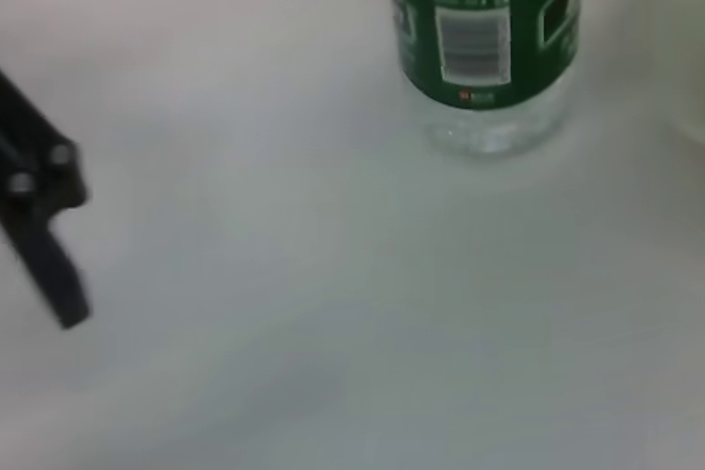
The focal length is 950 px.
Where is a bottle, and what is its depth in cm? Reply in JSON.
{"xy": [486, 32], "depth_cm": 27.7}
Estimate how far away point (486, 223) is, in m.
0.32
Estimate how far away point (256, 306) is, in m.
0.32
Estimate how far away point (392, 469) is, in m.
0.29
